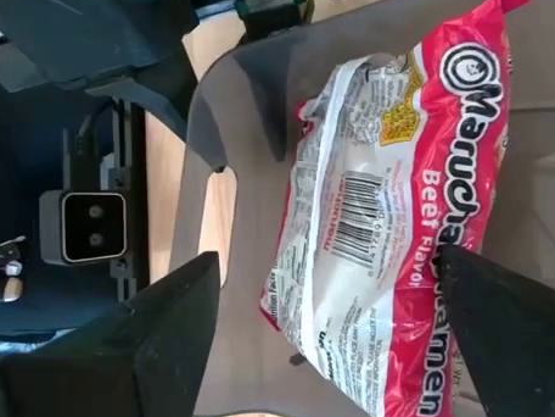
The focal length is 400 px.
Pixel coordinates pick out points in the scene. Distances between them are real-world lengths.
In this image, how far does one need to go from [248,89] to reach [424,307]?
0.13m

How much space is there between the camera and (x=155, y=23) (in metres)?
0.15

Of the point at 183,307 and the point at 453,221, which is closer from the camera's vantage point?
the point at 183,307

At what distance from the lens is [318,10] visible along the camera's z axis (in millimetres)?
213

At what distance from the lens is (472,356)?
88 mm

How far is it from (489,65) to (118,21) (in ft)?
0.40

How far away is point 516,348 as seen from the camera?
0.07 m

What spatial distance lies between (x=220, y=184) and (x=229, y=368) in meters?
0.11

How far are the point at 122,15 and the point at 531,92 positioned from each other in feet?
0.54

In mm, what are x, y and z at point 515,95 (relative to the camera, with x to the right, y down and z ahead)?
(102, -48, 165)

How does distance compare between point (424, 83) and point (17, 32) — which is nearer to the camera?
point (424, 83)

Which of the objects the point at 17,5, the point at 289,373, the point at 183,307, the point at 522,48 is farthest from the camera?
the point at 289,373

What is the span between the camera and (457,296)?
3.66 inches

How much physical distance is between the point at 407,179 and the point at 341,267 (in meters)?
0.03

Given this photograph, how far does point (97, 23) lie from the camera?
14.2 centimetres

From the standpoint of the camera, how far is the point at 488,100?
10.2cm

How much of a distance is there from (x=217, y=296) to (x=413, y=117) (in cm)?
7.3

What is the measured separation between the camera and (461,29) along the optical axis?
0.340 feet

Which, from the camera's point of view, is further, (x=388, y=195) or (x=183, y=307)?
(x=388, y=195)

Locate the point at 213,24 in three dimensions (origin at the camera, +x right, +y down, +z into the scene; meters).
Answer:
(-0.041, -0.118, 0.255)

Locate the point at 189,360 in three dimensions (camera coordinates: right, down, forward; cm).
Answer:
(-1.8, 3.1, 8.2)

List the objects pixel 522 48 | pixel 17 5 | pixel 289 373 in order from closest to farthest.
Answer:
pixel 17 5
pixel 522 48
pixel 289 373

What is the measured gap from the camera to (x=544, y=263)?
0.16 metres
